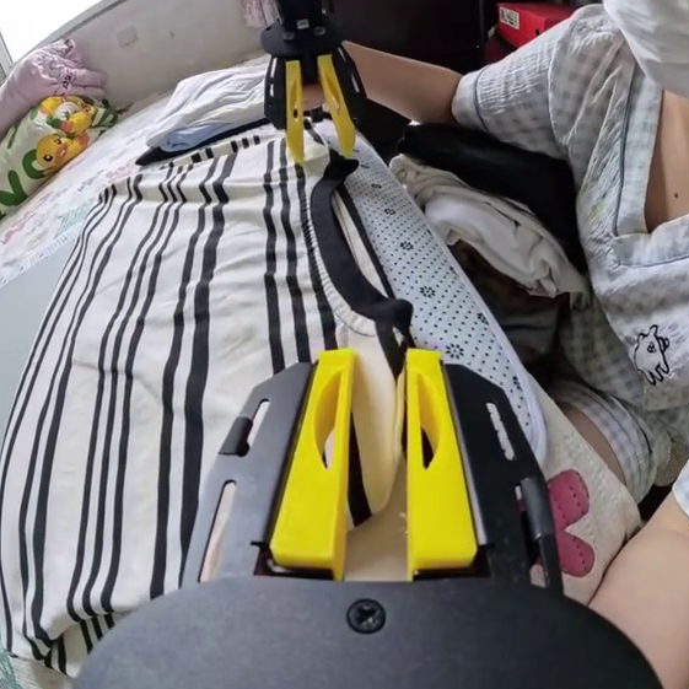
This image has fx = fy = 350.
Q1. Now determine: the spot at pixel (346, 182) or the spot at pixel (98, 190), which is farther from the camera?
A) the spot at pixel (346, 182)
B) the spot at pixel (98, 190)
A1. B

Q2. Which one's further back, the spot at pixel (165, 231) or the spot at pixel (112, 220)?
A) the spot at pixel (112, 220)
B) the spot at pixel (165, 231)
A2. A

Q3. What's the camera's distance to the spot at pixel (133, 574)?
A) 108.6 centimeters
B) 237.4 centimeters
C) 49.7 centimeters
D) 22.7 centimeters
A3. D

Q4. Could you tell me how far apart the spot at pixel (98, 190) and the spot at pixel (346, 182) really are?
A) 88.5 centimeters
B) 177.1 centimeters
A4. A

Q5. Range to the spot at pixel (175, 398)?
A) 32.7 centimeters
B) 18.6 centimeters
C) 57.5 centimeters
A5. A

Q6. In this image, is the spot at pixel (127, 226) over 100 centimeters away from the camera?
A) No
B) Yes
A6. A

